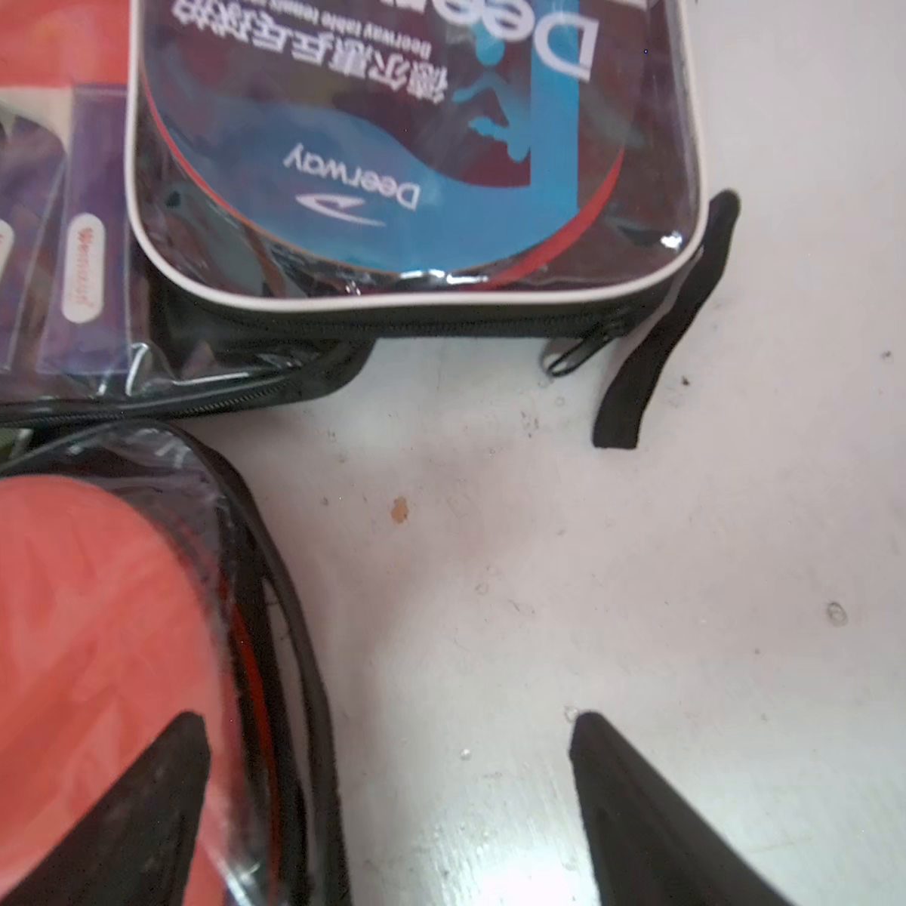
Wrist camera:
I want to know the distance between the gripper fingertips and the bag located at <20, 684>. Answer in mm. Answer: About 105 mm
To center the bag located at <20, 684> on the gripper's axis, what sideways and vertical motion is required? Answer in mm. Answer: Left by 97 mm and down by 23 mm
